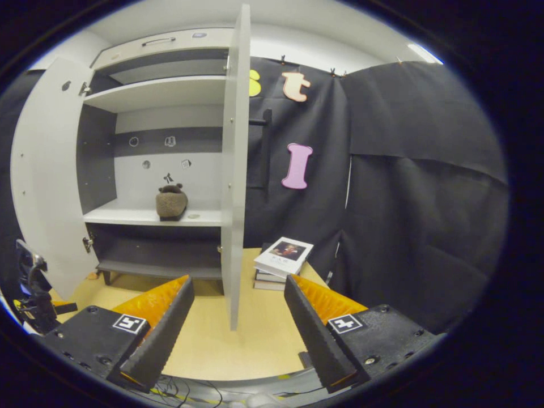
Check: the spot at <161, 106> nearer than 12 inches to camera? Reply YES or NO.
NO.

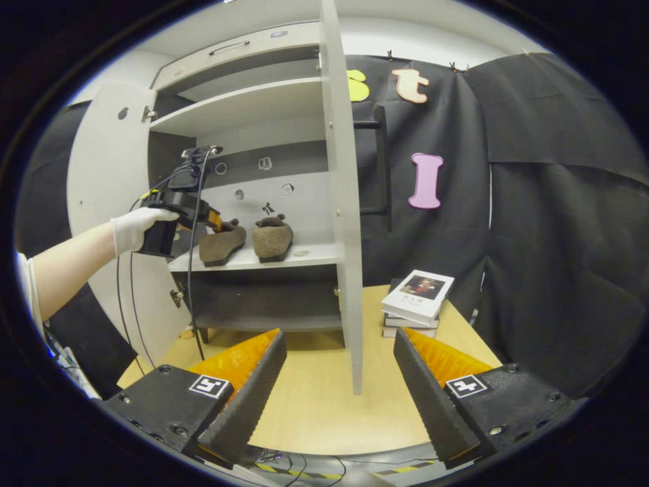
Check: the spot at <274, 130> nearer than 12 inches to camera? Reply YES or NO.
NO.

